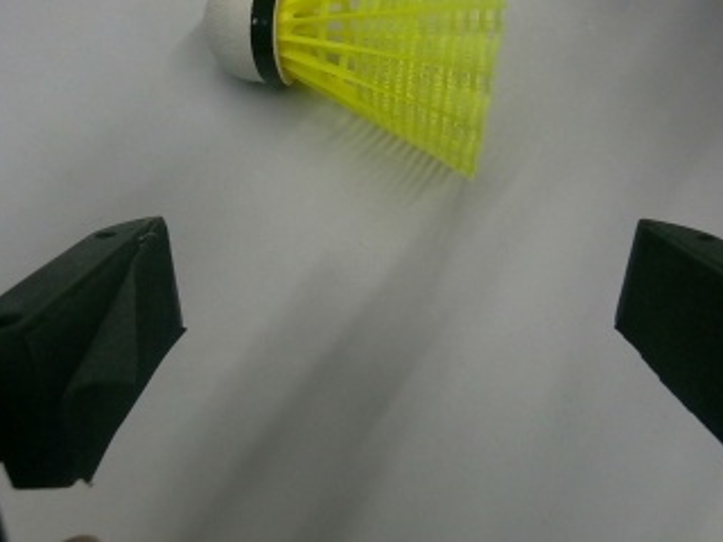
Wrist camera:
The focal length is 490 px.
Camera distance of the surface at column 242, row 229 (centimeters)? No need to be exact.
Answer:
Its depth is about 14 cm.
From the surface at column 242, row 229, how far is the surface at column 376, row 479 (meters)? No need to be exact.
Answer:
About 0.08 m apart.
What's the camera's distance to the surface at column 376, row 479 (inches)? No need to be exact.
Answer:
Somewhere near 6 in.
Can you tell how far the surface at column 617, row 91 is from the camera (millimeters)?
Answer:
I'd estimate 170 mm.
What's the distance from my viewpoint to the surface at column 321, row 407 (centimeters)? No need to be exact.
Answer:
It's 14 cm away.
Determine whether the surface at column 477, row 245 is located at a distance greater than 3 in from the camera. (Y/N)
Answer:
Y
